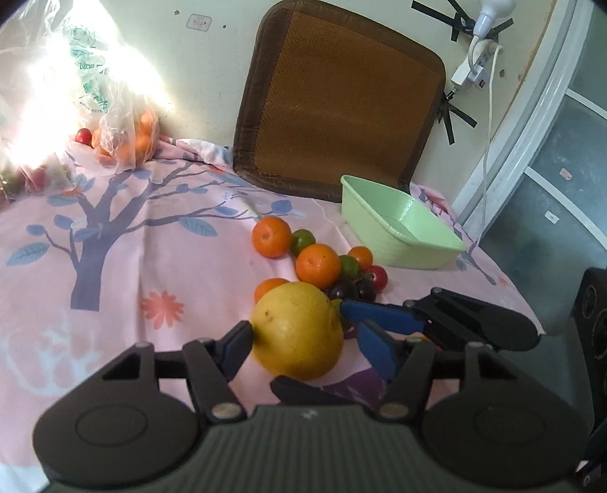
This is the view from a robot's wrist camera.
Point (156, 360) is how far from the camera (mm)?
Close to 79 millimeters.
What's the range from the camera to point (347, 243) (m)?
Roughly 0.346 meters.
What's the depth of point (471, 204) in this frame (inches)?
Approximately 27.8 inches.
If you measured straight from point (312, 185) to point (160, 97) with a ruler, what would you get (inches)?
Around 11.4 inches.
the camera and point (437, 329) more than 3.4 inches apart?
Yes
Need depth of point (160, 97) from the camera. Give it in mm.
Maybe 333 millimeters.
